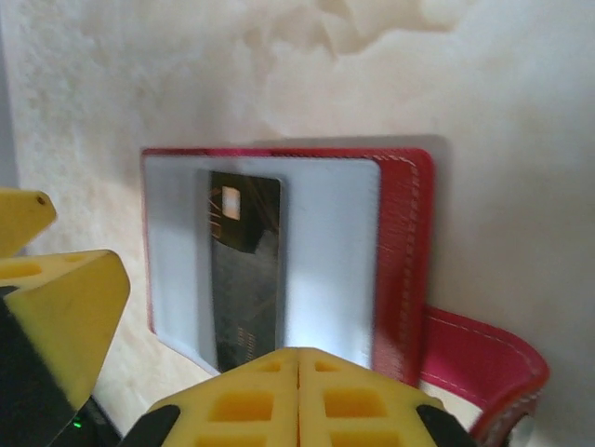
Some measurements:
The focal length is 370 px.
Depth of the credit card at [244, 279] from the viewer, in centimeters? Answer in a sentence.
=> The credit card at [244, 279] lies at roughly 13.8 cm from the camera.
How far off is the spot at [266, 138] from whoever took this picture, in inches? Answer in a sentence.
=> The spot at [266, 138] is at a depth of 5.3 in.
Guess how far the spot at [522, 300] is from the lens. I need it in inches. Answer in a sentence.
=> Seen from the camera, the spot at [522, 300] lies at a depth of 3.3 in.
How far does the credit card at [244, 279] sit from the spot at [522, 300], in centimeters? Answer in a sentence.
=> Measured in 3D, the distance from the spot at [522, 300] to the credit card at [244, 279] is 9.0 cm.
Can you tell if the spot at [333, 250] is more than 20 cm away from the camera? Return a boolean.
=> False
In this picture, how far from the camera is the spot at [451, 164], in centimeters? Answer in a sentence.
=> In this image, the depth of the spot at [451, 164] is roughly 9.0 cm.
